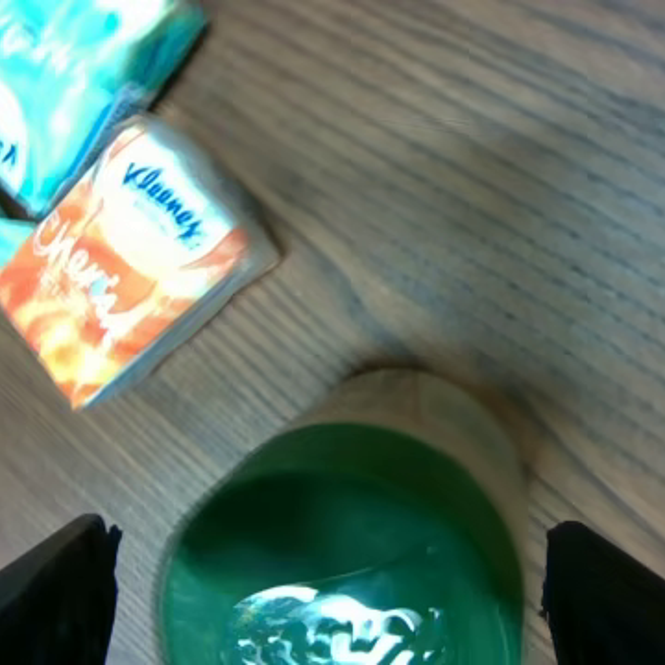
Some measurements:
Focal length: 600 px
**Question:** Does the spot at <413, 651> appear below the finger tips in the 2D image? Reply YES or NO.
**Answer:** YES.

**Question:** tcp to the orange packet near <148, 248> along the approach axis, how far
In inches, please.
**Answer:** About 3.2 in along the axis.

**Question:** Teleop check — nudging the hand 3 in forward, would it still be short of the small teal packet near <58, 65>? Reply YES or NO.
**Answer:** YES.

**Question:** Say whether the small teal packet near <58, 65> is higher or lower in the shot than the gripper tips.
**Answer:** The small teal packet near <58, 65> is higher in the shot.

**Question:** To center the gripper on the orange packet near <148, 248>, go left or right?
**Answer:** That's left.

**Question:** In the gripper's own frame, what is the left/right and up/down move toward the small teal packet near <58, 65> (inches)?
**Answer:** It needs 3.1 in left and 2.7 in up.

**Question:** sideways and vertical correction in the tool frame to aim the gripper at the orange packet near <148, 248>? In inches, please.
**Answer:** It's 2.1 in left and 1.0 in up in the gripper's frame.

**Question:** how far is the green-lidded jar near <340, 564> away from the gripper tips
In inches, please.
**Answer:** About 0.4 in.

